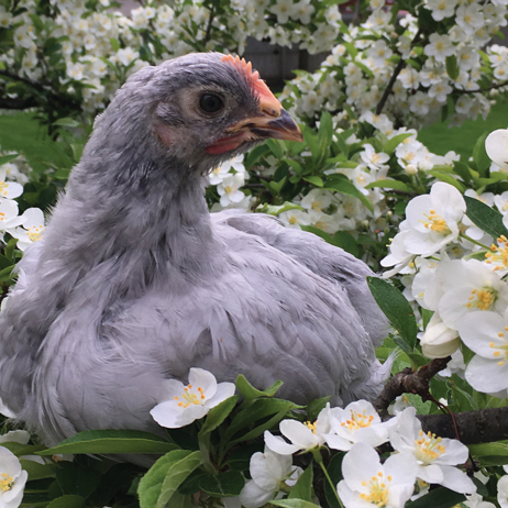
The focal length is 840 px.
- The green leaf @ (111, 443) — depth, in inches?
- 13.7 inches
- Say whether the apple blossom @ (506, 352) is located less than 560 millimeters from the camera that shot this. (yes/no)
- yes
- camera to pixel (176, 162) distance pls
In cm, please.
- 40.8 centimeters
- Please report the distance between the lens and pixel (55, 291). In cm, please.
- 41.7 centimeters
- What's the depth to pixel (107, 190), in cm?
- 40.8 centimeters
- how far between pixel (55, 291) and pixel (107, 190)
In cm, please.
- 5.7 centimeters
